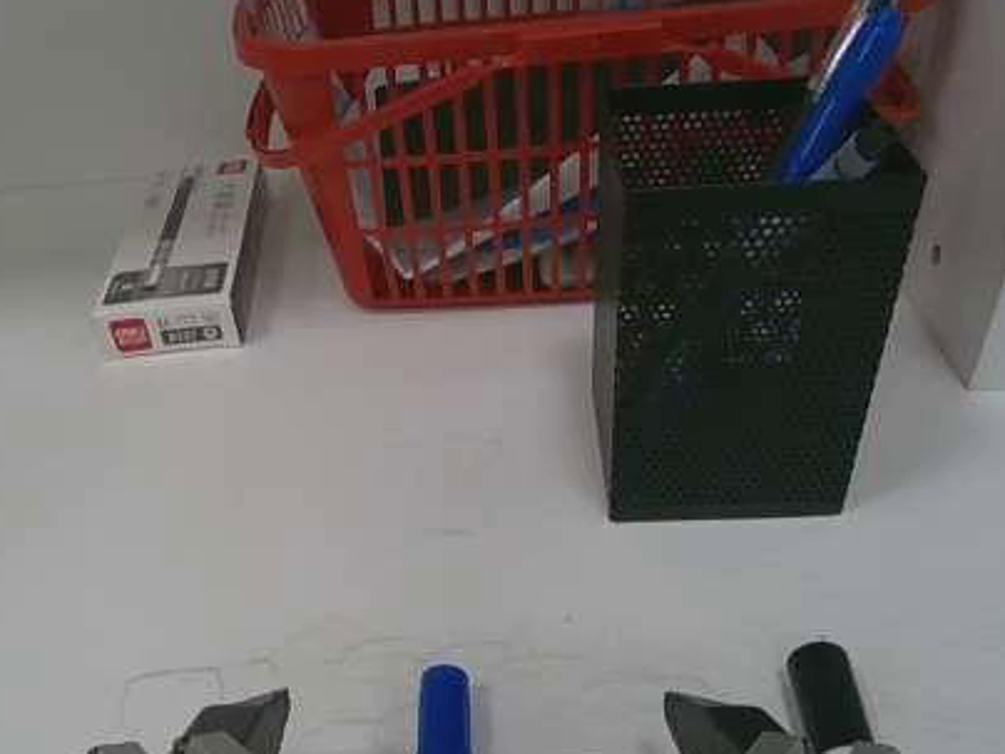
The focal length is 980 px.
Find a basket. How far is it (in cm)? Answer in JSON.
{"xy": [745, 289], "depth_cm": 24.7}
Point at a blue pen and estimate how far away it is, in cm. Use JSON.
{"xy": [871, 38], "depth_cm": 25.3}
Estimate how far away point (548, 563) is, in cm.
29.4
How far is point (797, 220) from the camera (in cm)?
23.3
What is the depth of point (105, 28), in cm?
49.0
